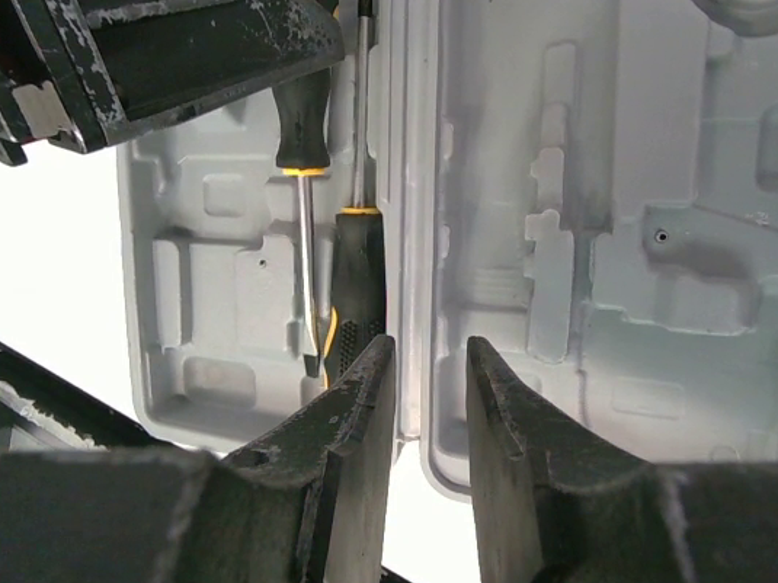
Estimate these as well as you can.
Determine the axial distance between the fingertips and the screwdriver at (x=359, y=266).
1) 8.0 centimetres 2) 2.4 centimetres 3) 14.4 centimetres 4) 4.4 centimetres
4
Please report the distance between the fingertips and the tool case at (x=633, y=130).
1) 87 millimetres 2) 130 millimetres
1
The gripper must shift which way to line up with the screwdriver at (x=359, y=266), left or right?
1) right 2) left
2
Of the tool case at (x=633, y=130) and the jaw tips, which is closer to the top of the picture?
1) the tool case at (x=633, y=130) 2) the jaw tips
1
